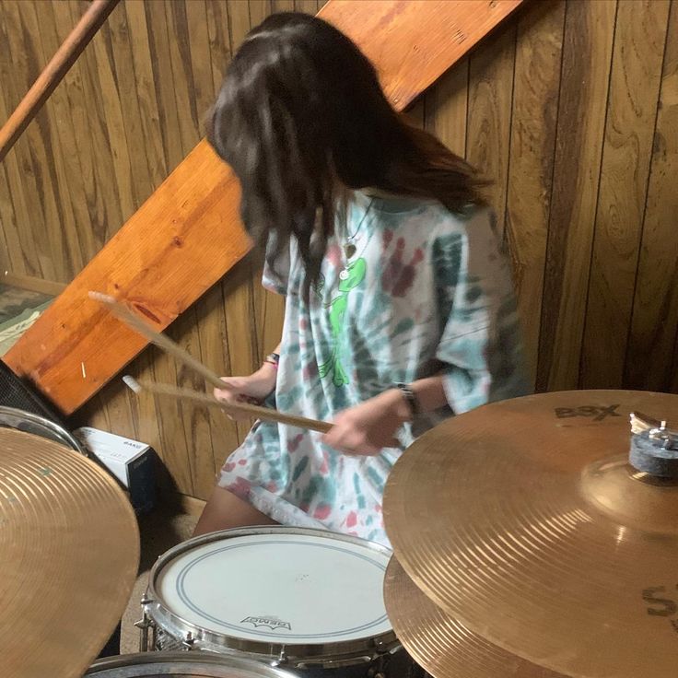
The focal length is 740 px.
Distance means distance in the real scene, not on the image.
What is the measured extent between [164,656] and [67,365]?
113 centimetres

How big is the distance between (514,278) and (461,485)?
636mm

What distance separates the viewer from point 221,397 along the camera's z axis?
1215 millimetres

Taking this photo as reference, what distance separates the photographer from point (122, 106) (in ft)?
5.23

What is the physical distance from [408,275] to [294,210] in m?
0.19

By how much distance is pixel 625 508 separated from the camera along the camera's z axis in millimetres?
669

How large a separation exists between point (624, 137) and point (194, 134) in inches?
33.2

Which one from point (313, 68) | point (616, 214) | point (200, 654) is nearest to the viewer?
point (200, 654)

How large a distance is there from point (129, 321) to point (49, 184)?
2.85 feet

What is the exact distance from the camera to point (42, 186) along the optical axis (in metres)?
1.83

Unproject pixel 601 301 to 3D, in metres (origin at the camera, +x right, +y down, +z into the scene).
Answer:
(0.42, -0.06, 1.20)

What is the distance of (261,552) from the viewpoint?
1055mm

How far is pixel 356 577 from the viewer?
1004 millimetres

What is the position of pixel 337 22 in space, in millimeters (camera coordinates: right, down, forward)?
(-2, -534, 1254)

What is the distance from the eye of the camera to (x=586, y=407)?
0.83 meters

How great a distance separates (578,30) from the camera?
3.59 ft

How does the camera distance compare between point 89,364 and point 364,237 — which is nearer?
point 364,237

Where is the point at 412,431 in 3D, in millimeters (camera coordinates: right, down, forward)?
(111, 140, 1126)

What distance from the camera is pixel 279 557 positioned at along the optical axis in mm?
1042

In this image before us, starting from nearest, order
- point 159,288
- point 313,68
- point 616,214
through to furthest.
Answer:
point 313,68 → point 616,214 → point 159,288

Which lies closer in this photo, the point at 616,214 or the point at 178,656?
the point at 178,656

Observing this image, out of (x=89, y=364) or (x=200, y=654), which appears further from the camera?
(x=89, y=364)

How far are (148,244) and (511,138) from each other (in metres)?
0.79
